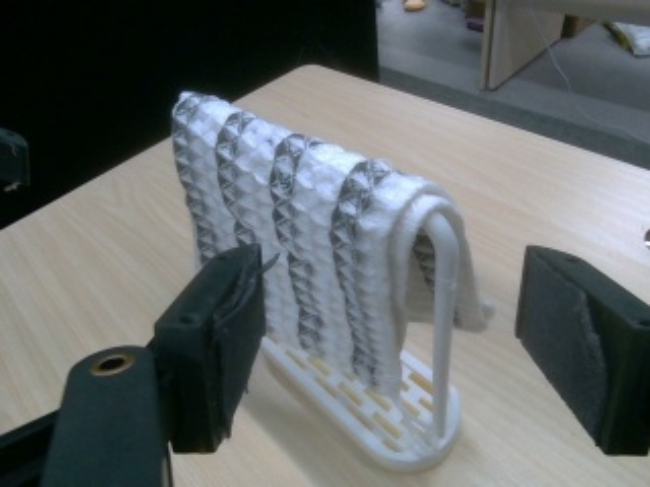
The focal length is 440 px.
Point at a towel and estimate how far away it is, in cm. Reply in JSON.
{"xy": [283, 191], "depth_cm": 17.0}
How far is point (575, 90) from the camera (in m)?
1.65
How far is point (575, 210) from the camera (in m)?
0.39
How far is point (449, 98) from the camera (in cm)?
172.4
